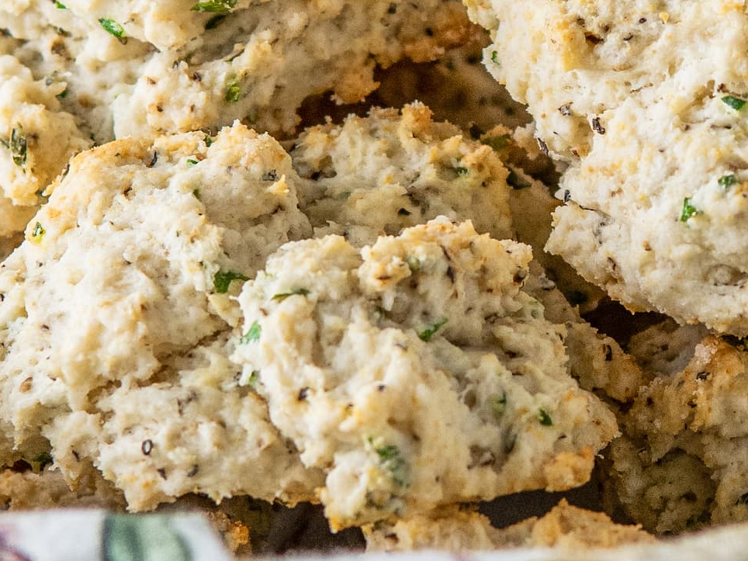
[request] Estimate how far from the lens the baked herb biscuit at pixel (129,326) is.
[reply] About 238mm
